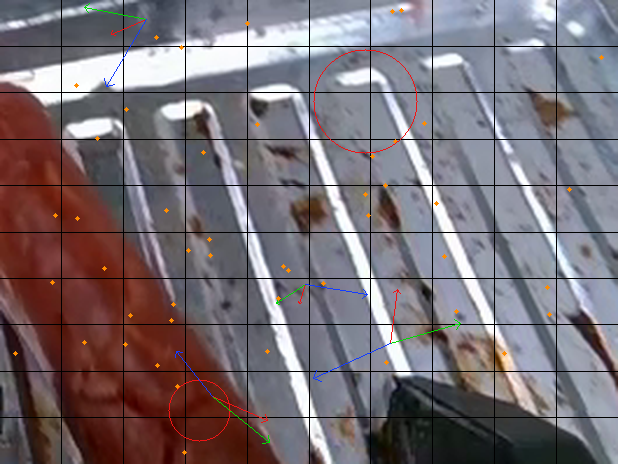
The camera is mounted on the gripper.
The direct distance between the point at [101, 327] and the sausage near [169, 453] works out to 1.5 cm.
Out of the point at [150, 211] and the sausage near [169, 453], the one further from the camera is the point at [150, 211].
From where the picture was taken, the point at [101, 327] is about 9.2 cm away.
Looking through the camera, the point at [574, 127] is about 14.4 cm away.
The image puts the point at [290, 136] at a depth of 13.3 cm.
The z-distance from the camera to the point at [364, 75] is 14.1 cm.
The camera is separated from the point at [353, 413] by 11.0 cm.
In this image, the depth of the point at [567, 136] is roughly 14.3 cm.
